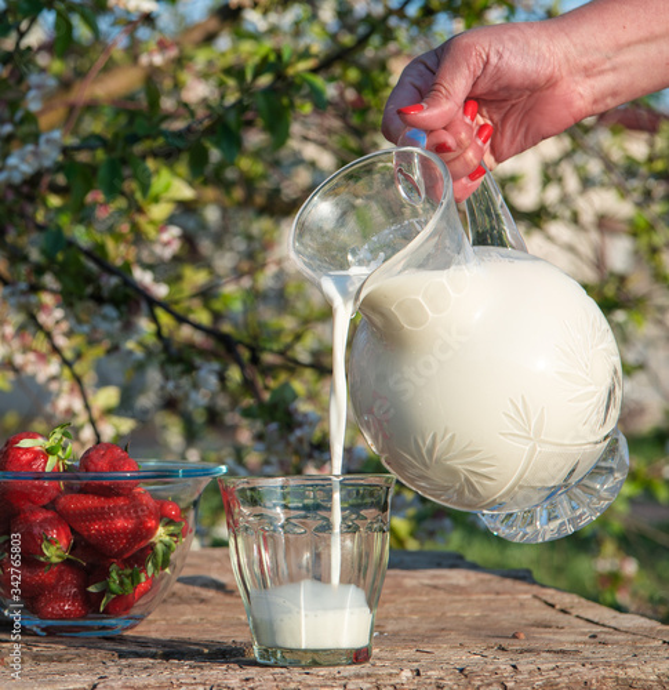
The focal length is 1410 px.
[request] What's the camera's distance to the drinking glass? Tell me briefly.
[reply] Around 26.0 inches.
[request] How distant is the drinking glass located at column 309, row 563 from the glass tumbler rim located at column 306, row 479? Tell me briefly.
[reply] About 1.6 inches.
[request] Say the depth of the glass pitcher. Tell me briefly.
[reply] It's about 26.6 inches away.
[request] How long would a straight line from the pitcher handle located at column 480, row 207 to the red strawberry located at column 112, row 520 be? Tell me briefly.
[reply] Roughly 10.3 inches.
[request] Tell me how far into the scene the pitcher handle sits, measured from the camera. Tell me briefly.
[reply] Roughly 30.6 inches from the viewpoint.
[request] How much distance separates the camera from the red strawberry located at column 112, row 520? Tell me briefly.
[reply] The red strawberry located at column 112, row 520 sits about 27.6 inches away.
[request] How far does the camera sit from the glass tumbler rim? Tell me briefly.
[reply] The camera is 26.0 inches from the glass tumbler rim.
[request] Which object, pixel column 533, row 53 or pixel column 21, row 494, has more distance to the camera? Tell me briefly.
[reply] That's pixel column 533, row 53.
